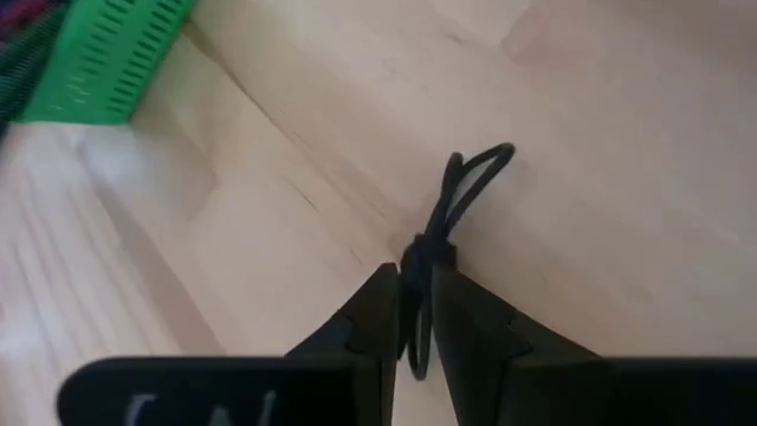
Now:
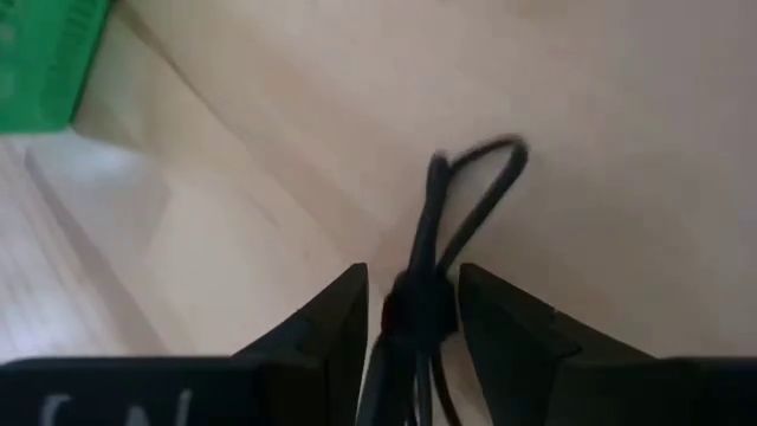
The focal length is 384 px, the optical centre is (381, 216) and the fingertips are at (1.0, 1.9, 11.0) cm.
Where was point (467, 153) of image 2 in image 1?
[476, 154]
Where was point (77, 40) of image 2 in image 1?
[149, 51]
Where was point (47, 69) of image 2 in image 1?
[122, 72]
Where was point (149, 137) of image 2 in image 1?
[204, 136]
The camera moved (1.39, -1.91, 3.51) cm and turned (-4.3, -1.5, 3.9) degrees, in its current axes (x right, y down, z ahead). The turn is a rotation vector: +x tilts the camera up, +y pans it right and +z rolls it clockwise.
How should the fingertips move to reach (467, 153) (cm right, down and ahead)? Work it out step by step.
Match in image 1: (476, 154)
Lens distortion: small
With the camera's turn undone = (476, 154) rotated by (4.3, 1.5, -3.9) degrees = (483, 117)
Parallax in y = 117 - 153 = -36 px
Pixels from centre = 117 - 216 = -99 px
Depth = (focal length * move down - pixels from centre * move ahead) / parallax = (384 * (-1.91) - (-99) * 3.51) / (-36) = (-733.44 - (-347.49)) / (-36) = -385.95 / (-36) = 10.7 cm
Right of the camera = (x - centre x) * depth / focal length = (467 - 381) * 10.7 / 384 = 2.4 cm
Down from the camera = (y - centre y) * depth / focal length = (153 - 216) * 10.7 / 384 = -1.8 cm
Offset = (right, down, depth) - fingertips = (2.4, -1.8, 10.7) - (1.0, 1.9, 11.0) = (1.4, -3.7, -0.3) cm
Would closing now pinch that exact spot? no
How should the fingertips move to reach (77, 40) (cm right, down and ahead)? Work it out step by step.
Match in image 1: (149, 51)
Lens distortion: small
With the camera's turn undone = (149, 51) rotated by (4.3, 1.5, -3.9) degrees = (143, 35)
Parallax in x = 143 - 77 = 66 px
Pixels from centre = 143 - 381 = -238 px
Depth = (focal length * move right - pixels from centre * move ahead) / parallax = (384 * 1.39 - (-238) * 3.51) / 66 = (533.76 - (-835.38)) / 66 = 1369.14 / 66 = 20.7 cm
Right of the camera ~ -16.6 cm
Down from the camera ~ -9.6 cm
Offset = (right, down, depth) - fingertips = (-16.6, -9.6, 20.7) - (1.0, 1.9, 11.0) = (-17.6, -11.5, 9.7) cm
Would closing now pinch that exact spot? no
